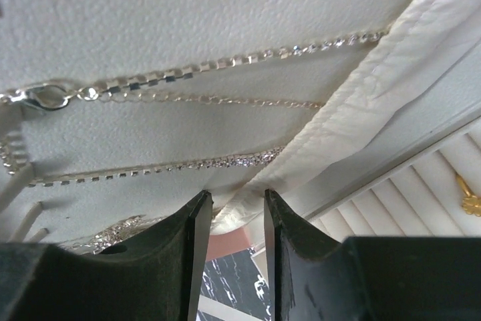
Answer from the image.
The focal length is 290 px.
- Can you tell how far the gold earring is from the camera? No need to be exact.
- 13 cm
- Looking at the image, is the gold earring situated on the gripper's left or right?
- right
